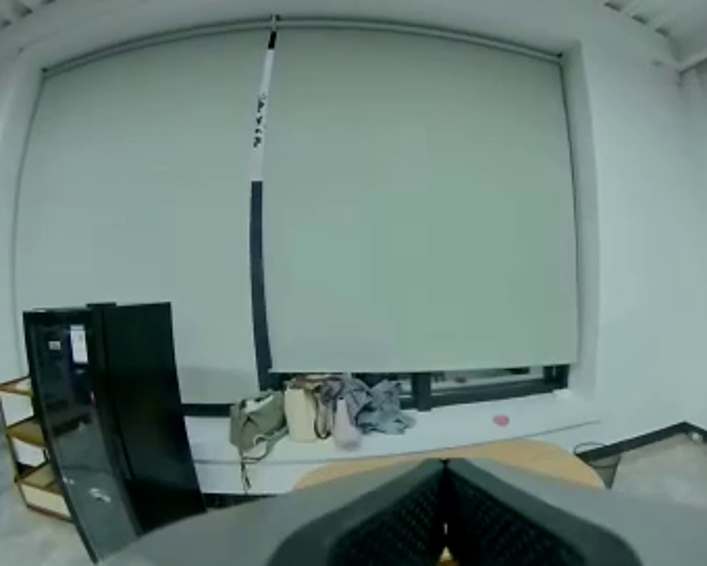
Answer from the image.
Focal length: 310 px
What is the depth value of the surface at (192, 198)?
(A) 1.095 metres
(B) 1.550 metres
(B) 1.550 metres
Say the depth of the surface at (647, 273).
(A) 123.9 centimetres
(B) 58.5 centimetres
(A) 123.9 centimetres
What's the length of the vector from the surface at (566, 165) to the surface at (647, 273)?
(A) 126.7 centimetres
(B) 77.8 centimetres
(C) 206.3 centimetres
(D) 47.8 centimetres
(B) 77.8 centimetres
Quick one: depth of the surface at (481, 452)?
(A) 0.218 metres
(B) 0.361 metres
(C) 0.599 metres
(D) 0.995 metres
(D) 0.995 metres
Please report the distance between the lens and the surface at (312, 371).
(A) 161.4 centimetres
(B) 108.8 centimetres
(A) 161.4 centimetres
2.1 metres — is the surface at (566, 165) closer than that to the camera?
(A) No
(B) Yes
(B) Yes
